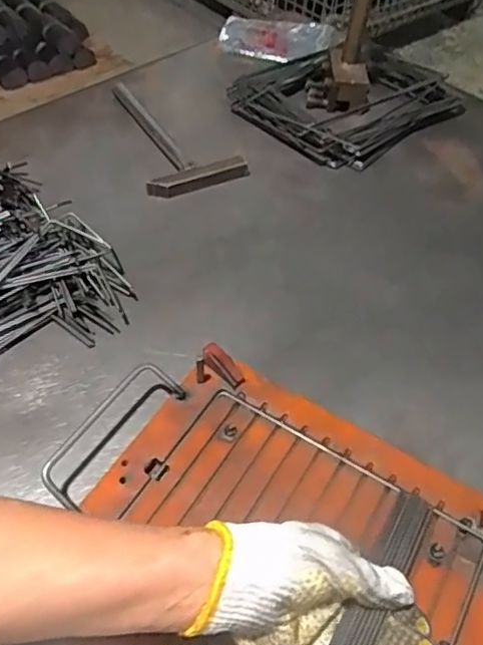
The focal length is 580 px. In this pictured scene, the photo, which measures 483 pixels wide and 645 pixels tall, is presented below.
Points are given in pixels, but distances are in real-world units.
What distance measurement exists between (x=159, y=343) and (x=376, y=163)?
15.33 inches

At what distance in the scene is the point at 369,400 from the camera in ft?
1.708

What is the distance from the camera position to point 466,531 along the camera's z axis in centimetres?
43.7

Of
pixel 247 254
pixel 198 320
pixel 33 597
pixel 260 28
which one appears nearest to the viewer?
pixel 33 597

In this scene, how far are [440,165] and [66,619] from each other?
26.47 inches

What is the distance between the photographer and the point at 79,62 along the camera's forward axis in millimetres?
1985

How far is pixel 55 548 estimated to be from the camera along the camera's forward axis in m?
0.306

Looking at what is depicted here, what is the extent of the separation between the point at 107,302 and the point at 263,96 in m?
0.384

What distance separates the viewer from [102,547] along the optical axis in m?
0.317

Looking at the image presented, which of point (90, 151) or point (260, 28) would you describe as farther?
point (260, 28)

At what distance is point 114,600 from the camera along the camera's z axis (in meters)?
0.312

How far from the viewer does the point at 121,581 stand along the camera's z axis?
31.3 centimetres

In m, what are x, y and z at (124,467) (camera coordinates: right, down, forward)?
(-0.093, 0.115, 0.467)

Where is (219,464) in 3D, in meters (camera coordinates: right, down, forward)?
(-0.017, 0.114, 0.470)

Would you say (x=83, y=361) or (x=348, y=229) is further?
(x=348, y=229)

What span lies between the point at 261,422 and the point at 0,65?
1885mm

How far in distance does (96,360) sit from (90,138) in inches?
14.43

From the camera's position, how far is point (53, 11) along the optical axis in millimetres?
1963

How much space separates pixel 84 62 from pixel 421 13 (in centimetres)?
129.0

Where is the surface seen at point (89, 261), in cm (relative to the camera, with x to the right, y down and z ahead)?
(-15.0, -6.1, 57.8)

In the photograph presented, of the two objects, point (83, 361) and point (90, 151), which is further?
point (90, 151)

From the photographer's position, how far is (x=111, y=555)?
0.316 metres

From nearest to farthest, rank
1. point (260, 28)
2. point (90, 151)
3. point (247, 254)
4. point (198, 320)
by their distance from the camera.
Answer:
1. point (198, 320)
2. point (247, 254)
3. point (90, 151)
4. point (260, 28)
